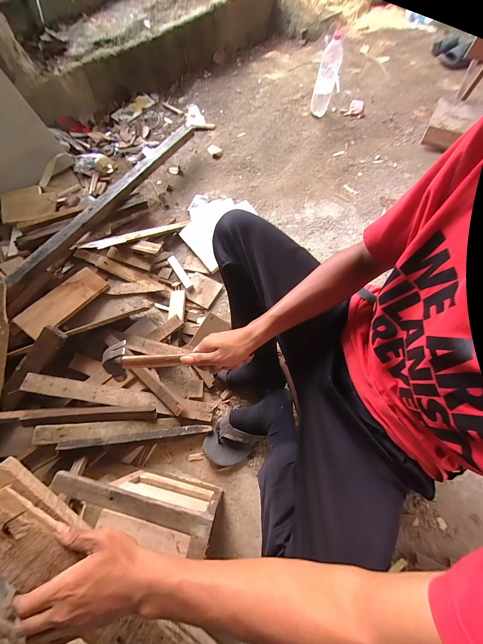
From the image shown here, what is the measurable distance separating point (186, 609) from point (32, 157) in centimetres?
168.7

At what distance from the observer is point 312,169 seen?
1.209 meters

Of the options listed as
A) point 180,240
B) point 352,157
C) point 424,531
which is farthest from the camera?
point 352,157

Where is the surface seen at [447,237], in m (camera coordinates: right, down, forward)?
(0.209, -0.086, 0.241)

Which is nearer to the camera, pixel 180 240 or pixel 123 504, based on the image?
pixel 123 504

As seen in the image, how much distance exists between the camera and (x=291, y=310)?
1.353ft

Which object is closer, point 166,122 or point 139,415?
point 139,415

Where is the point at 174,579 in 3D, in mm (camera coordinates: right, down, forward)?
(-78, 300, 278)

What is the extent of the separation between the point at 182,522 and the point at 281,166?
144.7 cm

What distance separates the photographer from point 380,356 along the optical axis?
0.375m

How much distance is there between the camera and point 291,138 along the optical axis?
1.299m

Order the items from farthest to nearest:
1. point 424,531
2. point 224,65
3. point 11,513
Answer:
point 224,65
point 424,531
point 11,513

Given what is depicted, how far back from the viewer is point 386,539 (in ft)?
1.250

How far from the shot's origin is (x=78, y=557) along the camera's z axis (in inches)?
11.65

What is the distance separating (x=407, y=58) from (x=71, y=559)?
284.9cm

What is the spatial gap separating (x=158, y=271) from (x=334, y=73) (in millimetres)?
1394

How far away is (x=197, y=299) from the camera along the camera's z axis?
3.035ft

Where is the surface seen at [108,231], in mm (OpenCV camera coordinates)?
(-544, -370, 973)

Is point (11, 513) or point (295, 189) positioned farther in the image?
point (295, 189)

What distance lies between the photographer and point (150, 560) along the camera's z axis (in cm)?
29.3

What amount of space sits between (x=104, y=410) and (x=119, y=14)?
6.791ft

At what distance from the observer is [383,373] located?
37.9 centimetres

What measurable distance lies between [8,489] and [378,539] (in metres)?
0.536
